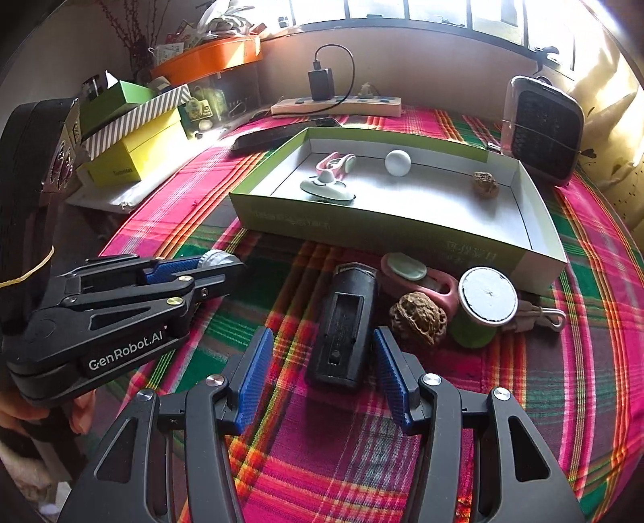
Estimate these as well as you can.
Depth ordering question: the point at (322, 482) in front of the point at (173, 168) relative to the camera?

yes

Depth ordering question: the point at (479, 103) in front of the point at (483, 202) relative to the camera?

no

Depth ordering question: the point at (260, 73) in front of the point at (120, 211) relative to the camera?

no

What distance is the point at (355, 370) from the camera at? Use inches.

approx. 4.0 in

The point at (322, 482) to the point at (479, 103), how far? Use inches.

approx. 25.7 in

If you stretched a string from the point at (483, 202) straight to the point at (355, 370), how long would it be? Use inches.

approx. 7.6 in

